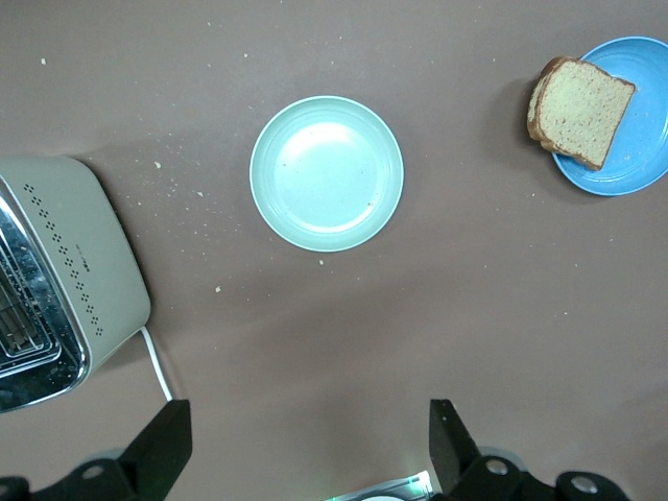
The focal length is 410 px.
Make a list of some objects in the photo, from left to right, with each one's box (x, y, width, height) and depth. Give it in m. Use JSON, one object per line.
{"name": "white toaster", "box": [0, 157, 150, 255], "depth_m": 0.402}
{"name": "blue plate", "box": [249, 96, 155, 156], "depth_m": 0.538}
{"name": "bread slice", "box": [527, 56, 109, 114], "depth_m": 0.496}
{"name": "blue plate", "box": [553, 37, 115, 159], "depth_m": 0.549}

